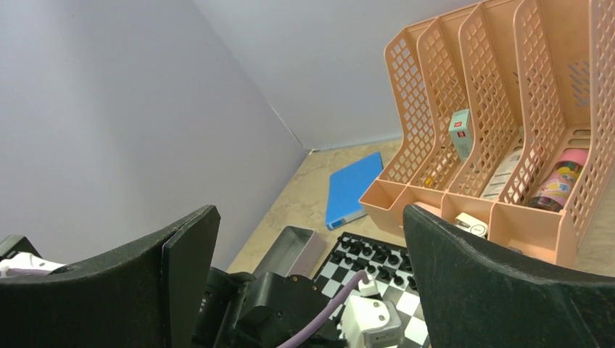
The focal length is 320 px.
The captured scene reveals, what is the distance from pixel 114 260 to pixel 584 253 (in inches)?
20.90

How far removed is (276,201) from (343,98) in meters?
0.382

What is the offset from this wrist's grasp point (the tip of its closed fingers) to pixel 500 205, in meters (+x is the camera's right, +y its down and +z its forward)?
(0.262, 0.021, 0.286)

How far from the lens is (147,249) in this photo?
90 mm

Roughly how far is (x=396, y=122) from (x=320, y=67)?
0.827 feet

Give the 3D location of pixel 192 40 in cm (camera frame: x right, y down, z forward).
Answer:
(-34.6, -39.8, 89.6)

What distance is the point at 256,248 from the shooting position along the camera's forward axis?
2.901 ft

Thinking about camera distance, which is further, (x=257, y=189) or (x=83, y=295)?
(x=257, y=189)

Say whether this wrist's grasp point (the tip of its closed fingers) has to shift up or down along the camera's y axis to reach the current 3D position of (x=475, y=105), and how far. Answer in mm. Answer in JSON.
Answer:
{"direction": "up", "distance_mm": 139}

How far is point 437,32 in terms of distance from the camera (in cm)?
57.1

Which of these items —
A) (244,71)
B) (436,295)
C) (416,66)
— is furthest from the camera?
(244,71)

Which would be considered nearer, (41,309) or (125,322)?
(41,309)

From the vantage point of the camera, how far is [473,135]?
0.564 metres

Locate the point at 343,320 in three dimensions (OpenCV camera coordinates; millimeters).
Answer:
(33, 156, 347)

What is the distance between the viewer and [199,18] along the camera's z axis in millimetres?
914

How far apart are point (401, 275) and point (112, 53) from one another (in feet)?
2.696

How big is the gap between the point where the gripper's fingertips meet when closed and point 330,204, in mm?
661

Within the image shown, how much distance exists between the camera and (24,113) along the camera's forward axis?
0.643m

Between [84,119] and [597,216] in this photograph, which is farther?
[84,119]

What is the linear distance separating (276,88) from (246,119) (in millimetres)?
138

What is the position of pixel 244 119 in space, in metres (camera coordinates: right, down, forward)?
(-0.219, -0.190, 0.996)

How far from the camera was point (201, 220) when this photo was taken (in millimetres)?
127

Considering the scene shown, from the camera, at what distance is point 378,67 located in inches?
29.82

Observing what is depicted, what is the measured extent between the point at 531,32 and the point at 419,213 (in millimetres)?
467

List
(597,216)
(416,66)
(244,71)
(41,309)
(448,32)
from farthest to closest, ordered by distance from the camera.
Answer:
(244,71), (416,66), (448,32), (597,216), (41,309)

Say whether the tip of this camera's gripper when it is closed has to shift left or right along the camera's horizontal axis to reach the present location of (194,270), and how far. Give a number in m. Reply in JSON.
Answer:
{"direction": "left", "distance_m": 0.043}

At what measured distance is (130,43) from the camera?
2.576 feet
